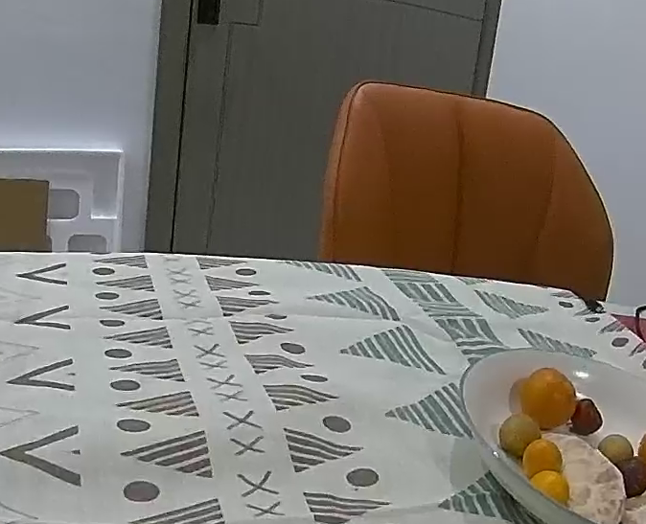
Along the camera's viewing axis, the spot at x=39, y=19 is 158 cm out.
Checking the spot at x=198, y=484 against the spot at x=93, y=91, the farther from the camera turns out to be the spot at x=93, y=91.
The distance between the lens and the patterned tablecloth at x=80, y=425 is 37 cm.
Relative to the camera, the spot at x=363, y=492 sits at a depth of 38 cm.
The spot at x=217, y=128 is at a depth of 180 cm.
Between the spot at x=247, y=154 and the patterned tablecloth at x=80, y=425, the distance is 152 cm.
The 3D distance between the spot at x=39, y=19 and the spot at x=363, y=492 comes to 157 cm.
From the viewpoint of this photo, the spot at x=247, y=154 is 184 cm away.
